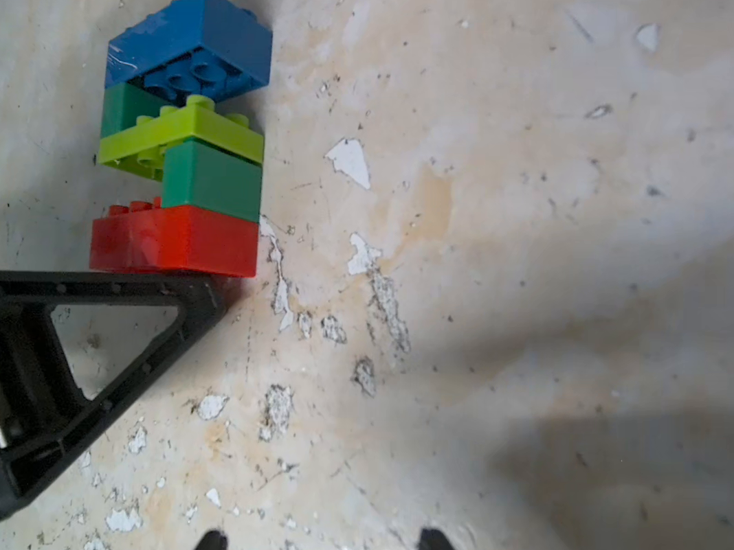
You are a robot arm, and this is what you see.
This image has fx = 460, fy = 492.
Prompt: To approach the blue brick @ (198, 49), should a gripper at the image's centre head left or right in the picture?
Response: Left

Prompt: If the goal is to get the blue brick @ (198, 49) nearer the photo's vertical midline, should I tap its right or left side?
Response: Left

